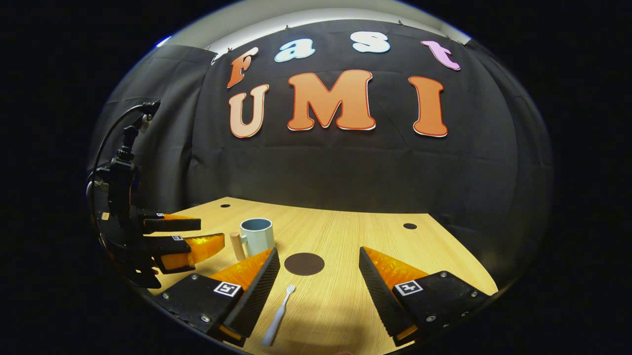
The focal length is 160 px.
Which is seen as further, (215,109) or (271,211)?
(215,109)

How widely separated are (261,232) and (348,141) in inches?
18.78

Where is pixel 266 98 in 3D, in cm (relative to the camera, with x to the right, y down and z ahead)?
(-26.3, -47.8, 66.3)

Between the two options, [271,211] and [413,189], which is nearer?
[413,189]

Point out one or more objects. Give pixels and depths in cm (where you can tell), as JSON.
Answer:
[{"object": "coaster", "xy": [304, 264], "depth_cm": 30.3}, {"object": "white toothbrush", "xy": [279, 315]}, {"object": "cup", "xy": [256, 234], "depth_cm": 28.7}]

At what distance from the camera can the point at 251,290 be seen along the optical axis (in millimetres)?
69

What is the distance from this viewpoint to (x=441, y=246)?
30.2 cm

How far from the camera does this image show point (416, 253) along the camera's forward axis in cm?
30.1

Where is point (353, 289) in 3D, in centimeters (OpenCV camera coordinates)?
(6.3, 21.8, 21.7)

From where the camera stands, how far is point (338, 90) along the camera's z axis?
1.775 ft

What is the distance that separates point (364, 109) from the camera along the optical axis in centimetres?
53.0

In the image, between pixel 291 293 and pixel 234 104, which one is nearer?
pixel 291 293

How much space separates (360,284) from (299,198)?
0.53m

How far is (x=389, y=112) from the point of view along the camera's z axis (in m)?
0.50

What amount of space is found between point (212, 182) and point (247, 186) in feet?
0.84

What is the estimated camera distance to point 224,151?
31.60 inches

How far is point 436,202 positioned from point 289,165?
0.66 meters

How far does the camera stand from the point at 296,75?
0.58m
